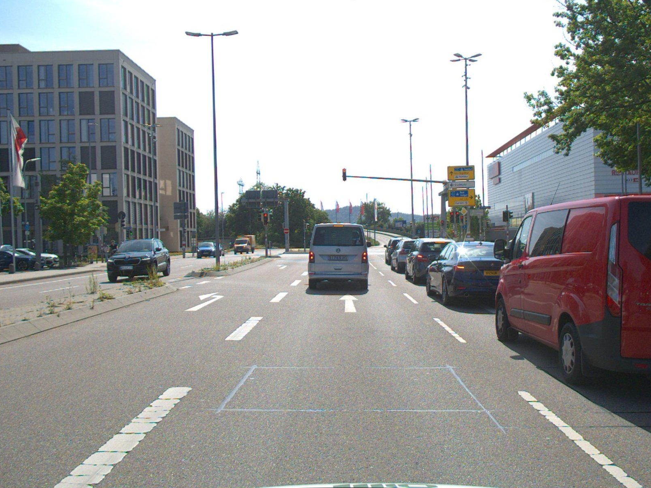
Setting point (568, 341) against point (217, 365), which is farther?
point (217, 365)

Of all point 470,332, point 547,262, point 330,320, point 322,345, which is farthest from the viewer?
point 330,320

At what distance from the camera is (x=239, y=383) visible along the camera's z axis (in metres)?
6.97

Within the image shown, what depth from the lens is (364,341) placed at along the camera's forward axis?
32.3 feet

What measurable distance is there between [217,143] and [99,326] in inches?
759

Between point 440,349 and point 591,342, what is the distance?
268 centimetres

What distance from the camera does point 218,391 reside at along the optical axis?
6759 millimetres

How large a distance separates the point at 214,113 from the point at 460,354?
2303 centimetres

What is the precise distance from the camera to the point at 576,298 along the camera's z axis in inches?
276

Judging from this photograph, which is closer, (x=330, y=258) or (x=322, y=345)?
(x=322, y=345)

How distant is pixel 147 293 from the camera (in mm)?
16662

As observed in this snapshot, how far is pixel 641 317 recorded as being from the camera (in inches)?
252

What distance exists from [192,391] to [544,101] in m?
24.3

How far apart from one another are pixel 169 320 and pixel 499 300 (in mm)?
5939

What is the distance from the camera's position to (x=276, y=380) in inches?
279

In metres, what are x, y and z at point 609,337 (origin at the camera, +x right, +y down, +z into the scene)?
(2.82, 0.88, 6.44)

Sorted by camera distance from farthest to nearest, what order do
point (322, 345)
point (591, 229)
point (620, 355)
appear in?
1. point (322, 345)
2. point (591, 229)
3. point (620, 355)

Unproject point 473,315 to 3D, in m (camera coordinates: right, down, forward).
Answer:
(2.95, 1.36, 12.99)

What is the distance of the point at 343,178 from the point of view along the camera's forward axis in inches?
1893

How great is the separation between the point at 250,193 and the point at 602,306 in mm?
69501

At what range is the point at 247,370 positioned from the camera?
7607 millimetres

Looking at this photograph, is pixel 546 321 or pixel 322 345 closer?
pixel 546 321

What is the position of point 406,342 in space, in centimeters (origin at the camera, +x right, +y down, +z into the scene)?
(120, 139, 974)
